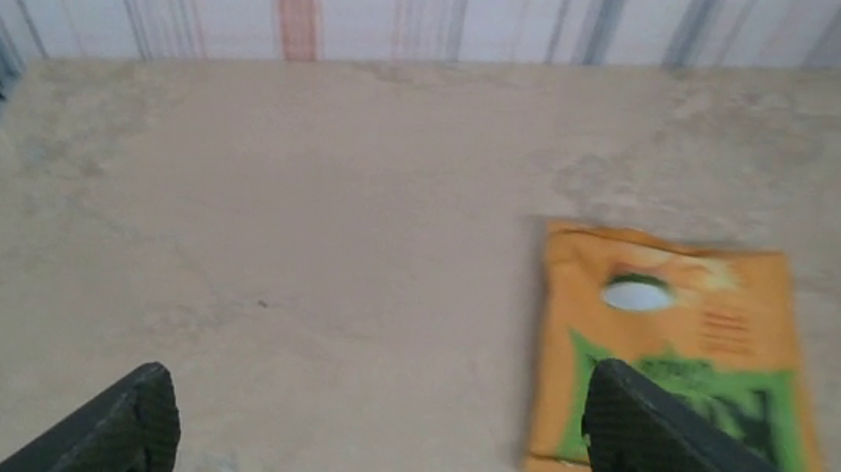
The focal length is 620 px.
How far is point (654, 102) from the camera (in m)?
0.54
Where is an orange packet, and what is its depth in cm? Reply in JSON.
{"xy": [664, 357], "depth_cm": 35.4}
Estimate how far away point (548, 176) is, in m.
0.48
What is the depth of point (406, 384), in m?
0.37
